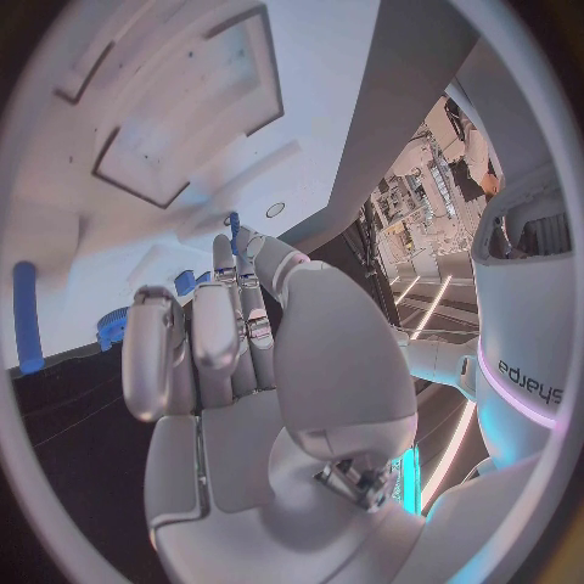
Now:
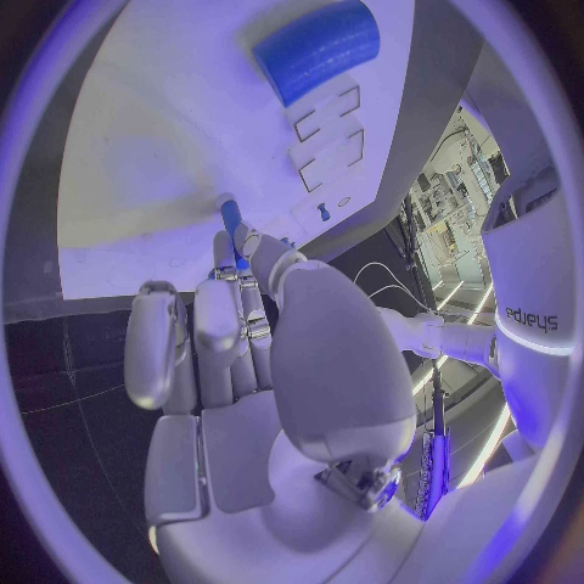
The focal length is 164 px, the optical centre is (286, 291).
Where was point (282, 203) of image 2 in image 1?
[151, 235]
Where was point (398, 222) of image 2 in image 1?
[357, 226]
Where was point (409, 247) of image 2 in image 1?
[369, 254]
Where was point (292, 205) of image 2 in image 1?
[172, 232]
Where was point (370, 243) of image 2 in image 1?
[325, 251]
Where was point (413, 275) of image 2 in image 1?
[372, 282]
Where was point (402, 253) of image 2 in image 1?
[361, 260]
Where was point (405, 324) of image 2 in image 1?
hidden
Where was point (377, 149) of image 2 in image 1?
[327, 120]
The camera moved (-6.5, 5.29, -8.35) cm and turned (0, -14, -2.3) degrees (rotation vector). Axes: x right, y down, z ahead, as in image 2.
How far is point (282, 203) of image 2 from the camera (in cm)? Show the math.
Same point in image 1: (151, 235)
Lens distortion: too large to triangulate
Estimated depth ~ 19.4 cm
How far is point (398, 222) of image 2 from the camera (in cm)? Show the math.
Same point in image 1: (357, 226)
Lens distortion: too large to triangulate
Estimated depth ~ 69.9 cm
